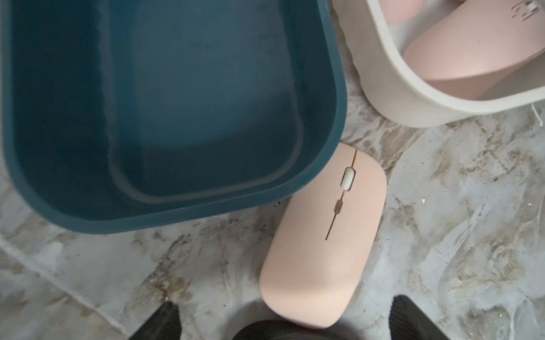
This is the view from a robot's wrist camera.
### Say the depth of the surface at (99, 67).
19.1 centimeters.

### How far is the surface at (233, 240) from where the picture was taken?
18.2 centimeters.

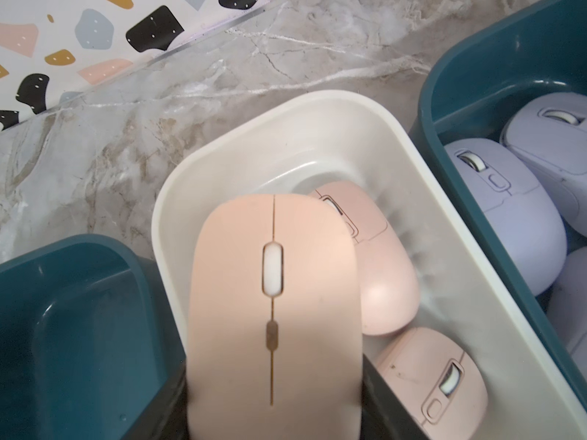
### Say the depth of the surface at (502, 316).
12.3 centimeters.

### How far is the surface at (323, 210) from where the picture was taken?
7.9 centimeters.

